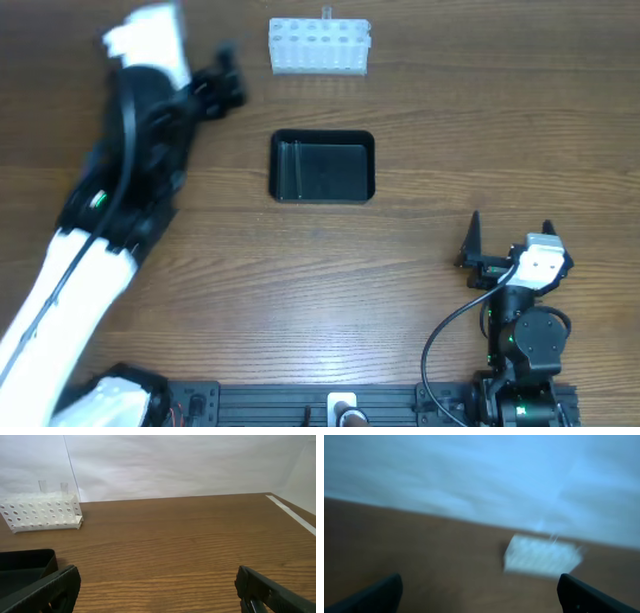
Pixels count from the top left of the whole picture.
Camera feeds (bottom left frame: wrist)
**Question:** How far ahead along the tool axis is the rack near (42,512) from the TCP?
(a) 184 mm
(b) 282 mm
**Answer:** (b)

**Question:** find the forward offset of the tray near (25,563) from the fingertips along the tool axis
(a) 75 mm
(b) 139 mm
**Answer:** (b)

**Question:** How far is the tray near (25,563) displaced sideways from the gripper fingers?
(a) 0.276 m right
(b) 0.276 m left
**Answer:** (b)

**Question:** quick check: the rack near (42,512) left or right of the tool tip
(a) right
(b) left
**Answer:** (b)

